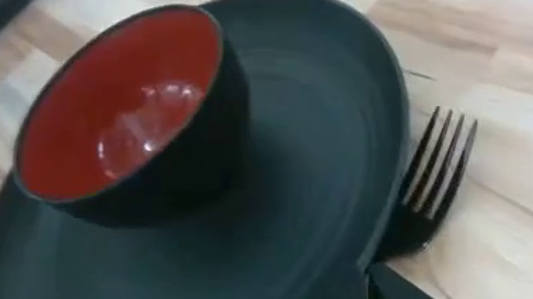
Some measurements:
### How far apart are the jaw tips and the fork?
4.2 inches

